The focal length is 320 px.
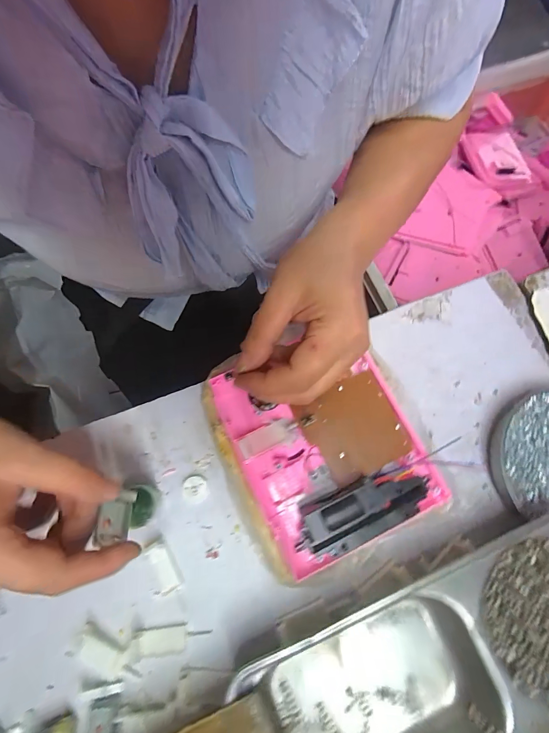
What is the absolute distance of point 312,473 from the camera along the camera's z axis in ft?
0.845

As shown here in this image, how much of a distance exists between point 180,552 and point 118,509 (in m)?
0.093

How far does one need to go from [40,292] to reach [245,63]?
67.1cm

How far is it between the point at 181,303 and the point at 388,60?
0.270m

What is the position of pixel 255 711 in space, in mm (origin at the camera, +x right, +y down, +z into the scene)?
(-12, 219, 206)

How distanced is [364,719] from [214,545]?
0.160m

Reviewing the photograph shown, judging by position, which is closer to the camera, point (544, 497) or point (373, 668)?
point (373, 668)

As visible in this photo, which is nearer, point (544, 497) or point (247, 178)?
point (247, 178)

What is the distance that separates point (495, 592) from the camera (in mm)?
226

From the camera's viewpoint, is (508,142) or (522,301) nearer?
(522,301)

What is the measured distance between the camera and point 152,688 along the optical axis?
0.805ft

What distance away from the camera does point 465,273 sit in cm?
64.3

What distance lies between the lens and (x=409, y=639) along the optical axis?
24.6 cm

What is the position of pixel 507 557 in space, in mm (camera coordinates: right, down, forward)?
(167, 137, 232)

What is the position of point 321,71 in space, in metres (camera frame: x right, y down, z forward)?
(0.028, -0.176, 0.194)

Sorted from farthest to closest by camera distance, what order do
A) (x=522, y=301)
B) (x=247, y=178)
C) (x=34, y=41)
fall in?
(x=522, y=301)
(x=247, y=178)
(x=34, y=41)

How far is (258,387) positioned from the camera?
0.198 meters

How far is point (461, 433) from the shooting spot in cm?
29.6

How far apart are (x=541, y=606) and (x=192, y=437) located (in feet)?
0.938

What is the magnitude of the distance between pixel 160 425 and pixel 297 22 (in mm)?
293

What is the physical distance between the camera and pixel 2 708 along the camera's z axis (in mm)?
240

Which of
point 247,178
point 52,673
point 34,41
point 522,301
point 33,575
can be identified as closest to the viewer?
point 34,41

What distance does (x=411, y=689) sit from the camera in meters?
0.237
